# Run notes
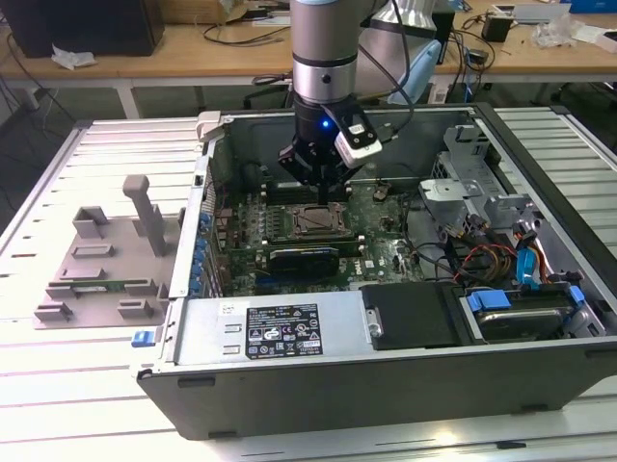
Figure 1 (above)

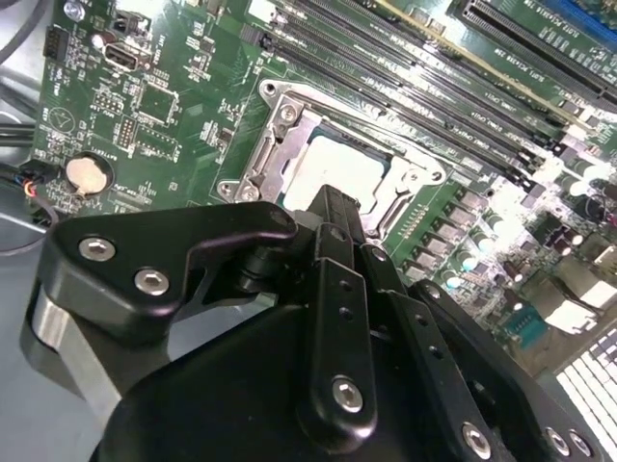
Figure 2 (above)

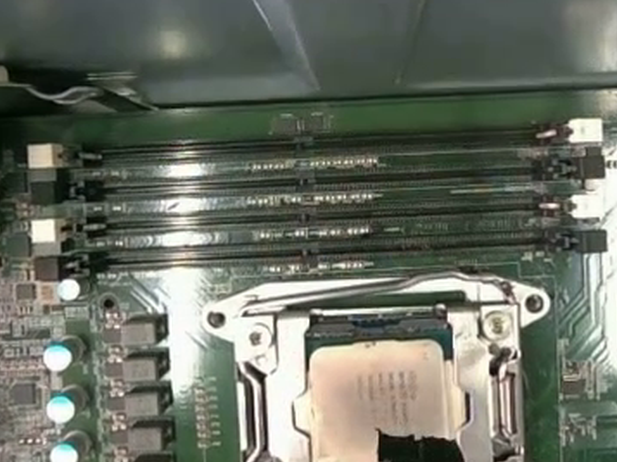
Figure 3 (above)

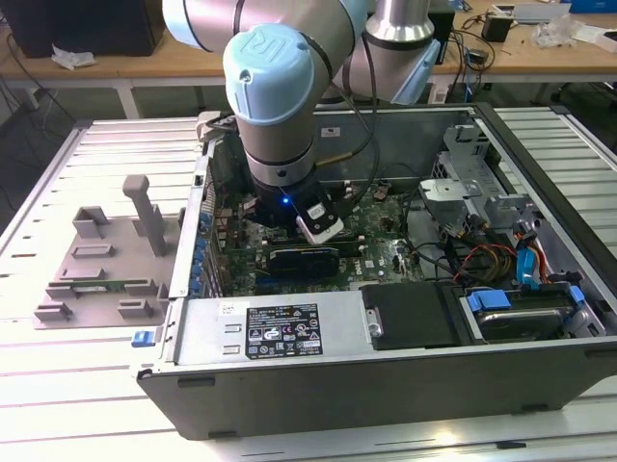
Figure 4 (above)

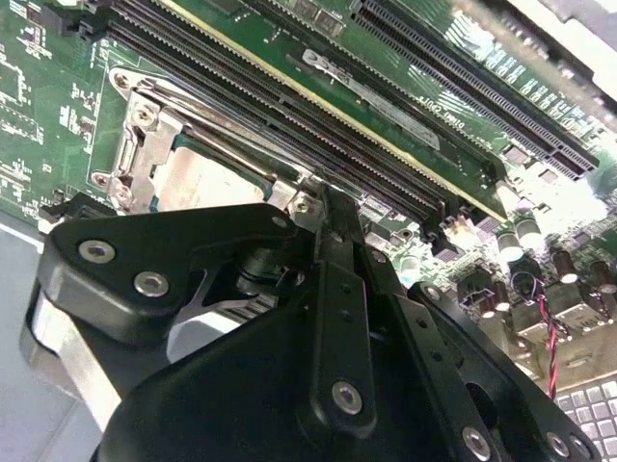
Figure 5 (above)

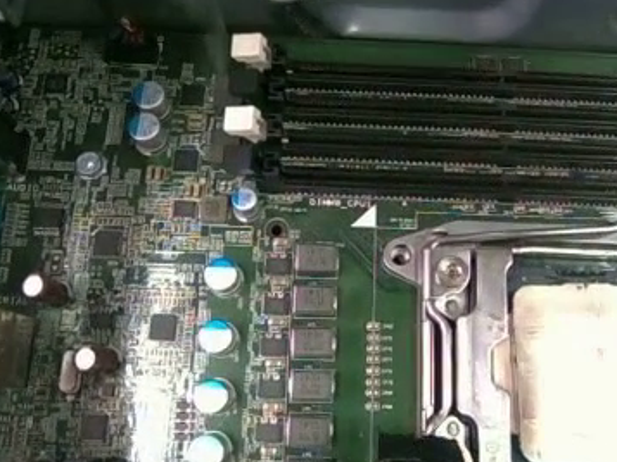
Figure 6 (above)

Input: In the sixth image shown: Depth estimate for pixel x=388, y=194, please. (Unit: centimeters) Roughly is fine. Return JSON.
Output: {"value_cm": 18}
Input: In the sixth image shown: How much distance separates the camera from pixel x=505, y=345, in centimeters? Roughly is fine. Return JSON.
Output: {"value_cm": 17}
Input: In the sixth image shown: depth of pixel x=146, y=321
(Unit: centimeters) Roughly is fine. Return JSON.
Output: {"value_cm": 18}
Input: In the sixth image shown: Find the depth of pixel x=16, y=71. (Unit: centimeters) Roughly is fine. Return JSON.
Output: {"value_cm": 19}
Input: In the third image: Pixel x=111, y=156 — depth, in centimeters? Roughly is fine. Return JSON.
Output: {"value_cm": 21}
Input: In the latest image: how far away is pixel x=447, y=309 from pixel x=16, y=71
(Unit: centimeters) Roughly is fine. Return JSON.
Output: {"value_cm": 13}
